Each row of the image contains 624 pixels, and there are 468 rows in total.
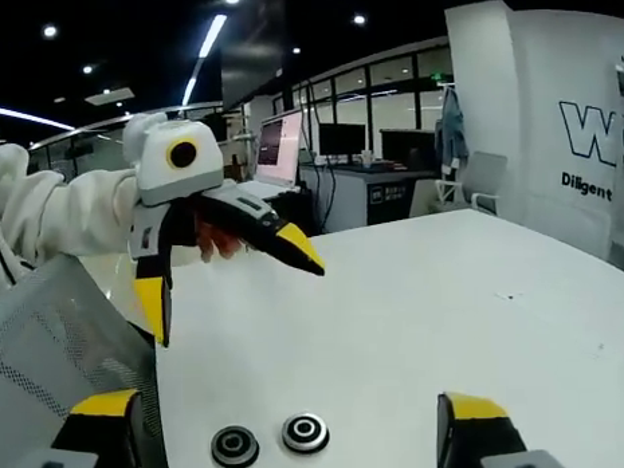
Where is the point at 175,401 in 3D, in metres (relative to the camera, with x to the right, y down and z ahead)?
(-0.153, 0.190, 0.255)

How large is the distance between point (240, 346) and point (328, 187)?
2261 mm

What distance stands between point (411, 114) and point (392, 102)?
1.265 feet

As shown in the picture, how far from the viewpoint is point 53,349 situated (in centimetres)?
16.5

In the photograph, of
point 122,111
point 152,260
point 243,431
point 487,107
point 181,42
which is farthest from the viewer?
point 122,111

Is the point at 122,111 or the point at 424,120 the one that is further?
the point at 122,111

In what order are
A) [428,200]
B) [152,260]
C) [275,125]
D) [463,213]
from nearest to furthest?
1. [152,260]
2. [275,125]
3. [463,213]
4. [428,200]

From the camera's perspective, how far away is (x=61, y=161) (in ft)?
11.743

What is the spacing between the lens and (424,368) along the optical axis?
1.012 feet

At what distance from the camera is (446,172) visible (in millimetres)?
2262

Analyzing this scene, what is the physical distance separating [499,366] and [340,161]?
8.669 ft

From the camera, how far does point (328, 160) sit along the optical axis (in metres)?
2.758

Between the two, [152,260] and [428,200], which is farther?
[428,200]

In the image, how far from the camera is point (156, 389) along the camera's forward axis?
0.932 ft

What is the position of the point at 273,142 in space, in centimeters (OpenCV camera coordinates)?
(-12.4, -30.8, 91.4)

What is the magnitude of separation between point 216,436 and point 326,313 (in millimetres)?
263

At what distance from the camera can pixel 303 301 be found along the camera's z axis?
471 millimetres

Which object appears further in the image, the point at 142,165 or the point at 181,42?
the point at 181,42

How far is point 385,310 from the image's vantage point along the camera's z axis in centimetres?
43.6

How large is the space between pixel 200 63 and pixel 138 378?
424.4 centimetres

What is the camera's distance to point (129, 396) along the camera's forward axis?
0.081 meters

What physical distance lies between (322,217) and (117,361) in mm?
2477

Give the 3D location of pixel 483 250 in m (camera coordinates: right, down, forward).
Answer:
(0.466, 0.031, 0.668)
